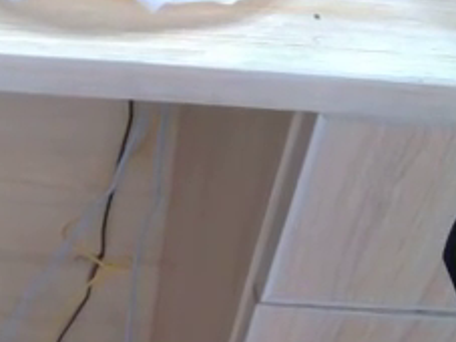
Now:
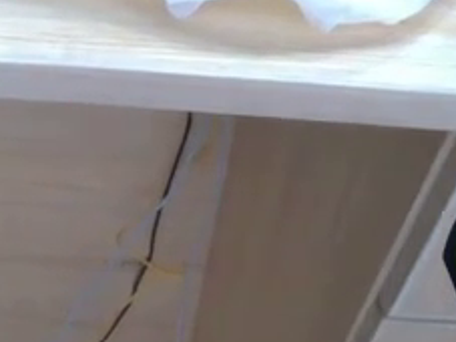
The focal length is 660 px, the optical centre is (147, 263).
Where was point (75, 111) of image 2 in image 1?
[14, 105]
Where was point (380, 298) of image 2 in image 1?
[256, 285]
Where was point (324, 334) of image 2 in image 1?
[221, 324]
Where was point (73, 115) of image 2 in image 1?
[12, 109]
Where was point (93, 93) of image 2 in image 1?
out of view
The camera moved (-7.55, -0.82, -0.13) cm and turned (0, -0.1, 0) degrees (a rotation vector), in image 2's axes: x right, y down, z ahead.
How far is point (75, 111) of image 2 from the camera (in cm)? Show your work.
Match in image 1: (14, 105)
Lens distortion: small
Without the rotation = (14, 105) rotated by (0, 0.1, 0) degrees = (15, 105)
Shift in x = 15 − 75 = -60 px
Pixels from centre = 15 − 147 = -132 px
Depth = (focal length × move right − pixels from centre × move ahead) / shift = (660 × (-7.55) − (-132) × (-0.13)) / (-60) = (-4983 − 17.16) / (-60) = -5000.16 / (-60) = 83.3 cm
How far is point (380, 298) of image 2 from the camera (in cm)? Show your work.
Match in image 1: (256, 285)
Lens distortion: small
Without the rotation = (256, 285) rotated by (0, 0.1, 0) degrees = (257, 285)
Shift in x = 257 − 380 = -123 px
Pixels from centre = 257 − 147 = 110 px
Depth = (focal length × move right − pixels from centre × move ahead) / shift = (660 × (-7.55) − 110 × (-0.13)) / (-123) = (-4983 − (-14.3)) / (-123) = -4968.7 / (-123) = 40.4 cm
